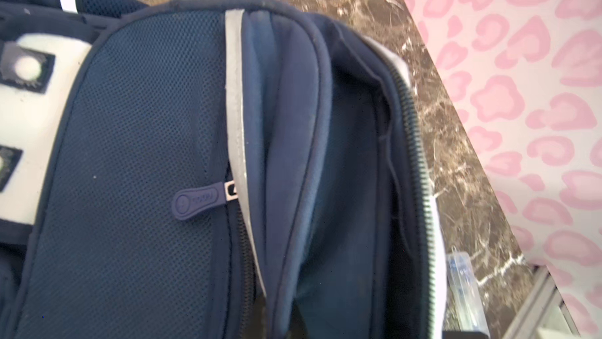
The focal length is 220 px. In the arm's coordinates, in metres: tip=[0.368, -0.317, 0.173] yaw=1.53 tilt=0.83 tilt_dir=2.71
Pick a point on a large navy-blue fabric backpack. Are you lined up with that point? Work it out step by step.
Large navy-blue fabric backpack: at (232, 269)
Spot straight below the gripper: (217, 269)
Offset right in the image ≈ -0.014 m (as if seen from straight overhead; perspective puts the point's pixel right of the landing spot)
Offset up in the image ≈ 0.011 m
Image right, in the arm's axes = (cos(yaw), sin(yaw)) = (cos(1.53), sin(1.53)) = (0.041, 0.999)
Image up, in the arm's axes = (-sin(yaw), cos(yaw)) = (-0.999, 0.041)
Move = offset right * image right + offset up * image up = -0.014 * (0.041, 0.999) + 0.011 * (-0.999, 0.041) = (-0.012, -0.014) m
Goal = tip + move = (0.368, -0.317) + (-0.012, -0.014) = (0.356, -0.331) m
Distance to move = sqrt((-0.012)^2 + (-0.014)^2) = 0.018 m
Lined up (within 0.02 m)? 0.018 < 0.02, so yes
